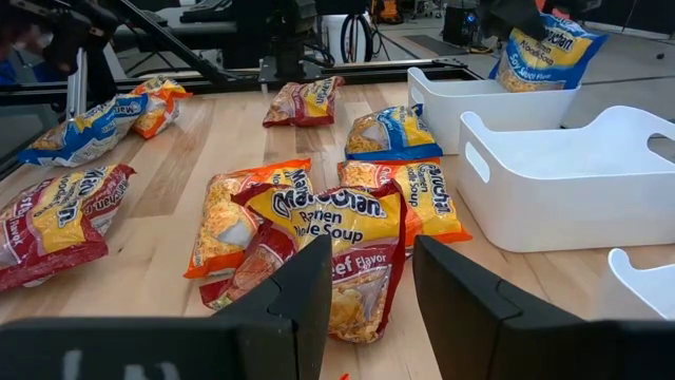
distance camera to the dark red packet @ (328,226) = 9.0 inches
required lateral move for the dark red packet @ (328,226) = Left
